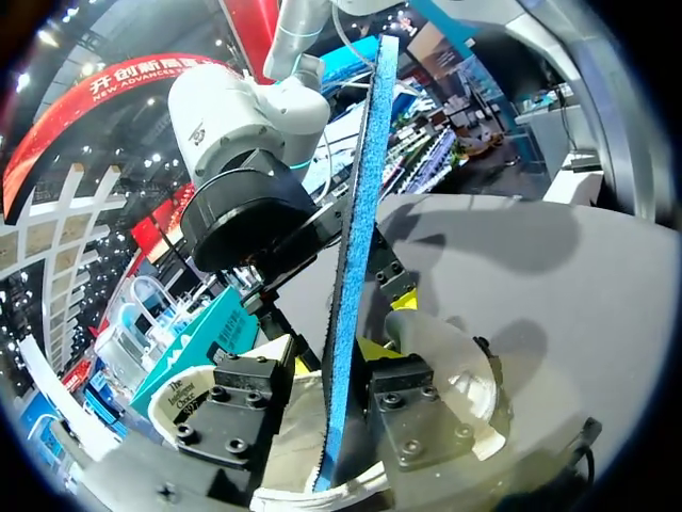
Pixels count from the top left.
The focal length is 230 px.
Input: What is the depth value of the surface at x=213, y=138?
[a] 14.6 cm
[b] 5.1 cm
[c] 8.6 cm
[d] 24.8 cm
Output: a
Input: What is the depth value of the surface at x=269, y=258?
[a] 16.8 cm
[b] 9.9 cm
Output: a
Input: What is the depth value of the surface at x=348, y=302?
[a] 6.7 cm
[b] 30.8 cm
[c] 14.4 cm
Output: a
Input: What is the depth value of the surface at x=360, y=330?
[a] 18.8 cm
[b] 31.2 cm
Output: b
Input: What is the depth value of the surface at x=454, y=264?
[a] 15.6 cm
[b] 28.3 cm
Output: b
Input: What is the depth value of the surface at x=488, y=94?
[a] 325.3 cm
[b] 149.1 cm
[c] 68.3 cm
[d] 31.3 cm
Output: b
